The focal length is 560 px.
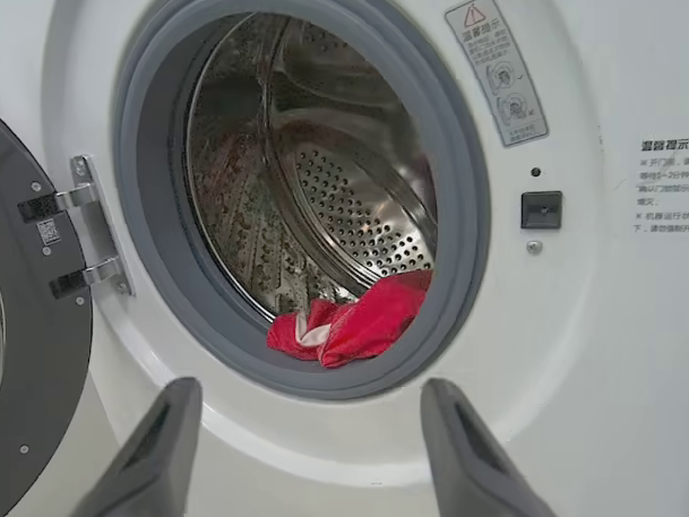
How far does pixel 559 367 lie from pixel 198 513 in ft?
1.510

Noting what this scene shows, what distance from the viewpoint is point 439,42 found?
326 mm

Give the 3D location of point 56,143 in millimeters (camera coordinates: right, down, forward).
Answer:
(-268, -108, 497)

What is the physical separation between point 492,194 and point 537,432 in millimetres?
159

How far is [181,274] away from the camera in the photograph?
0.521m

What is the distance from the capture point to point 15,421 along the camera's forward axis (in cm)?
45.2

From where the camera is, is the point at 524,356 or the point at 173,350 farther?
the point at 173,350

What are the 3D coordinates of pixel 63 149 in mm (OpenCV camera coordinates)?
(-263, -103, 502)

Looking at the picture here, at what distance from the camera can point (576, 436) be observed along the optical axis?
35.5cm

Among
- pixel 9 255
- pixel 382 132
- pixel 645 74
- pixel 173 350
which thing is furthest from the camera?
pixel 382 132

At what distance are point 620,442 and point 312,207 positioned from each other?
53.5cm

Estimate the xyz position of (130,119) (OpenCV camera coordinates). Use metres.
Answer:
(-0.178, -0.116, 0.453)

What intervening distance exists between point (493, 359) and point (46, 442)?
1.310ft

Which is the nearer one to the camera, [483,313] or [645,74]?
[645,74]

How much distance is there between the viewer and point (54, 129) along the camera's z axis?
0.490 metres

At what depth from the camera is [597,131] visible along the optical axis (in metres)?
0.294

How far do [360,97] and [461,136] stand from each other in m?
0.379

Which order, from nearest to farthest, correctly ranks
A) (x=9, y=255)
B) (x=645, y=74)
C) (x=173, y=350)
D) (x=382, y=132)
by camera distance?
(x=645, y=74)
(x=9, y=255)
(x=173, y=350)
(x=382, y=132)

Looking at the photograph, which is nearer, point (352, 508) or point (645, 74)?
point (645, 74)

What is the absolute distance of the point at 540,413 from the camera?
1.189 feet

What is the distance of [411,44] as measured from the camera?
332 mm

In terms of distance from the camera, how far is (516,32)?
30.6 centimetres

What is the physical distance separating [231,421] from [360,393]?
0.535 ft
